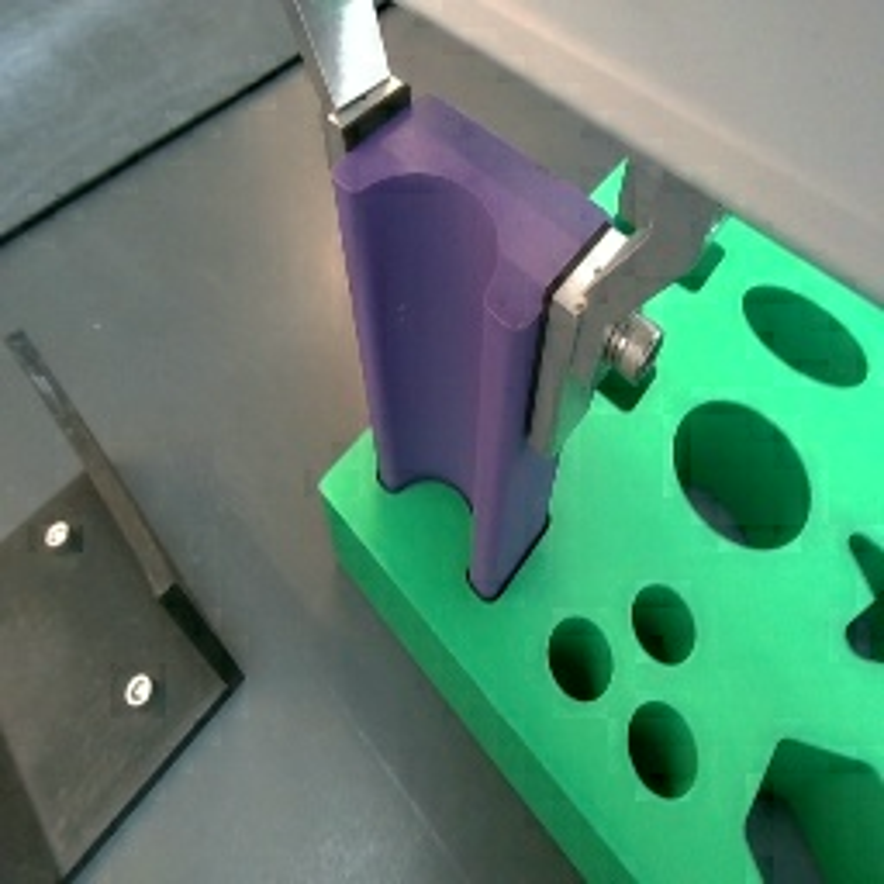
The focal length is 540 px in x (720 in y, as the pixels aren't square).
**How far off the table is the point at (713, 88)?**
19.5 cm.

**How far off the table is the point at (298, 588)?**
0.0 cm.

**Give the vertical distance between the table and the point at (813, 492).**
5.0 cm.

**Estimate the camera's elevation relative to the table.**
23.0 cm.

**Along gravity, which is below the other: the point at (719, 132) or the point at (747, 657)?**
The point at (747, 657).

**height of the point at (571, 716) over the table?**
4.9 cm.

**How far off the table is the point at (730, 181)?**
18.8 cm.

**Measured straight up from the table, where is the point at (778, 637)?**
5.0 cm.

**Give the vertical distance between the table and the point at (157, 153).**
0.0 cm.

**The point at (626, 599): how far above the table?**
5.0 cm.

